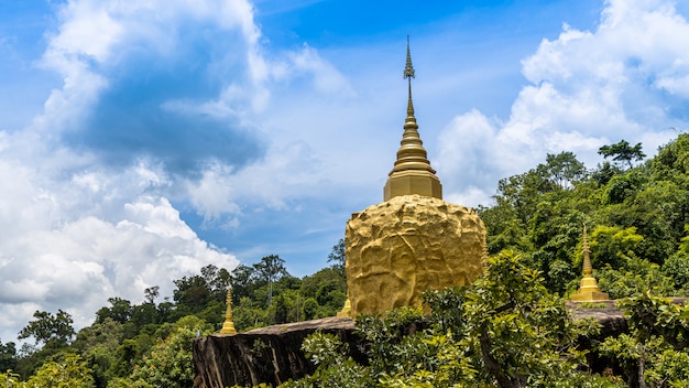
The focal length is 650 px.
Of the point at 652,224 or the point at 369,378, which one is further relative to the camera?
the point at 652,224

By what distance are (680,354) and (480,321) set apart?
698 cm

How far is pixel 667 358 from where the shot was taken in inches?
463

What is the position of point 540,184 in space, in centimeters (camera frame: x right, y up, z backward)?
(1416, 67, -4672)

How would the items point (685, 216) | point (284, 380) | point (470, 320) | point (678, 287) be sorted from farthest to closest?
point (685, 216) > point (678, 287) > point (284, 380) > point (470, 320)

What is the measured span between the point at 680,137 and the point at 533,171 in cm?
1166

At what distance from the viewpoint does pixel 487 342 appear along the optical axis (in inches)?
260

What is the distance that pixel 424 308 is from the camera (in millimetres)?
12961

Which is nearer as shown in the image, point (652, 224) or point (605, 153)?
point (652, 224)

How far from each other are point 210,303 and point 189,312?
12.1ft

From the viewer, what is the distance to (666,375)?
467 inches

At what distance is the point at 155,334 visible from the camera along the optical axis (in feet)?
174

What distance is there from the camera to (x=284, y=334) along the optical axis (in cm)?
1452

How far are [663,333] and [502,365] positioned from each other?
1.69 metres

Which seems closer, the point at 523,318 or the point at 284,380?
the point at 523,318

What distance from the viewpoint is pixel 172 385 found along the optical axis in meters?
25.8

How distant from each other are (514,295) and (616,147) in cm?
4730

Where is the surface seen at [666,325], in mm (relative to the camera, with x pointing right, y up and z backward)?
(3309, -1352, -6664)

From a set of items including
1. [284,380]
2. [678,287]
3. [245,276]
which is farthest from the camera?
[245,276]

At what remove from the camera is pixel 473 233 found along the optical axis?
1391 centimetres

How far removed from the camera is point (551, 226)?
93.4 ft

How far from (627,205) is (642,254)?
155 inches

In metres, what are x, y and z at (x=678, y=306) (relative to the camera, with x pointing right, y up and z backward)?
(3.44, -1.16, -6.68)
